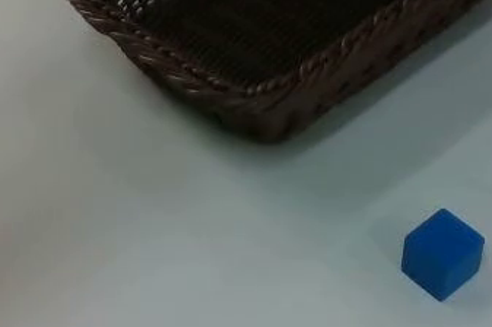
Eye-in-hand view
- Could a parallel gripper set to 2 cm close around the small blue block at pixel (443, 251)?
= No
